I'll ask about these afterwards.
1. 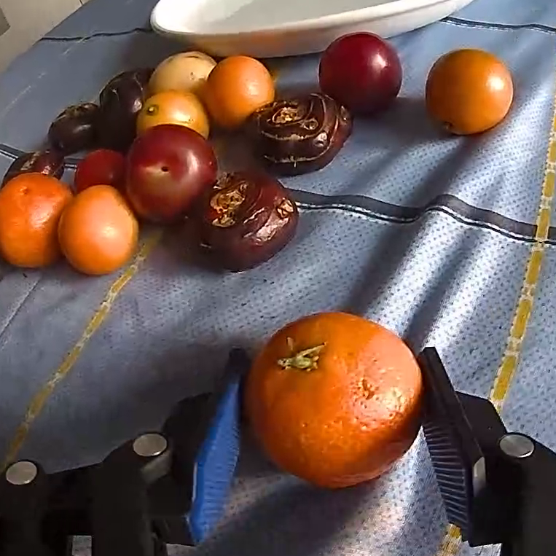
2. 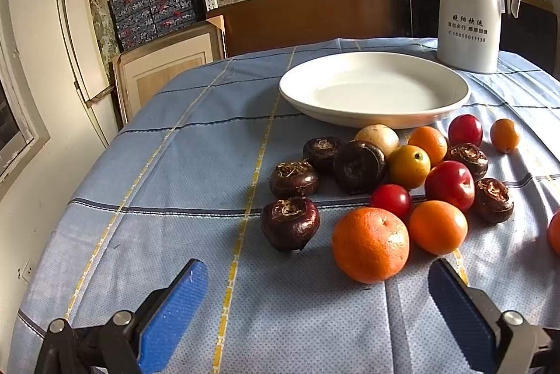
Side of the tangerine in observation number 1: left.
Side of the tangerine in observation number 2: right.
